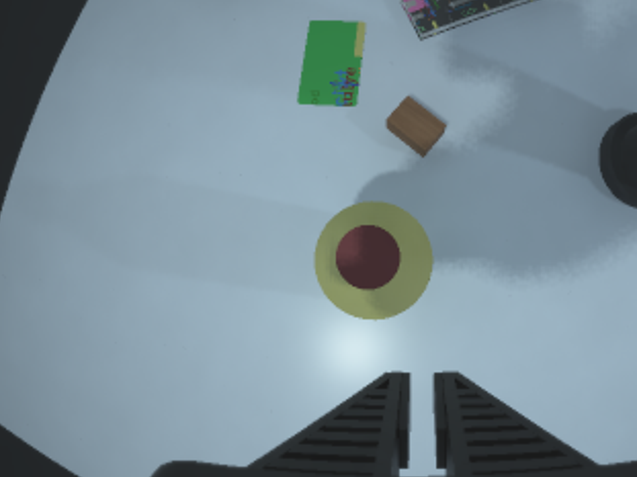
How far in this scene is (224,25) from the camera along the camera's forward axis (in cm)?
45.2

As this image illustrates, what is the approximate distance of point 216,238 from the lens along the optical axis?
17.17 inches

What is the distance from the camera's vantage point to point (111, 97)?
1.526 feet

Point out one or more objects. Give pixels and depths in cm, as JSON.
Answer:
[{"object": "card", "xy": [332, 64], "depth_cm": 43.1}, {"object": "block", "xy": [414, 125], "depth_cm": 38.9}, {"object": "bottle", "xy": [373, 261], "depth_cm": 22.6}]

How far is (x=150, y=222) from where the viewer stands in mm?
448

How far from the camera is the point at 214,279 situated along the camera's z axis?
1.424 ft

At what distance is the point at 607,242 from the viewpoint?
0.382m

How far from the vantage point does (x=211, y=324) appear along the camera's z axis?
1.416 feet
